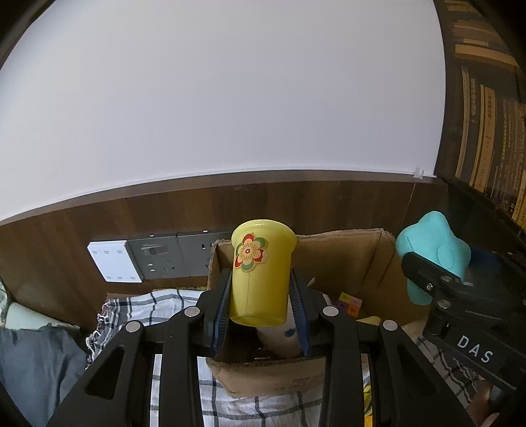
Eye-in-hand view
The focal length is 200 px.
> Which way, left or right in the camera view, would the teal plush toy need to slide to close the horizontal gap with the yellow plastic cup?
Left.
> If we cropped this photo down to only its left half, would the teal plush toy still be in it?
No.
